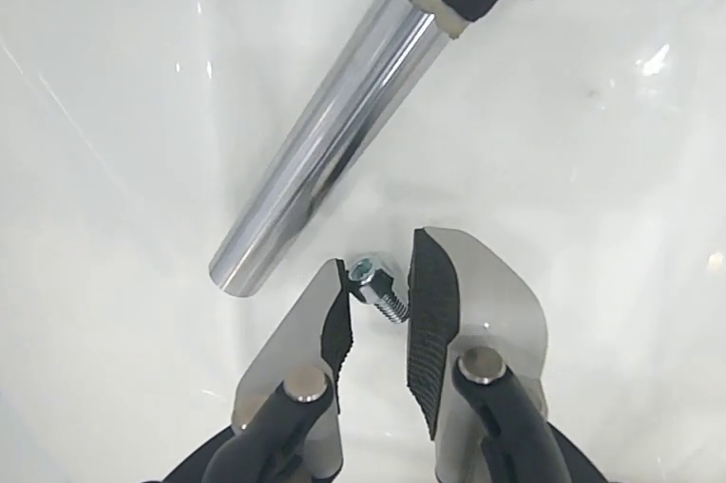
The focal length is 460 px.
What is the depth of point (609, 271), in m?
0.124
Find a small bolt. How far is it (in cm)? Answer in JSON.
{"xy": [373, 279], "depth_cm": 13.0}
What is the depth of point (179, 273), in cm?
15.3
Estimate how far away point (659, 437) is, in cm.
15.6
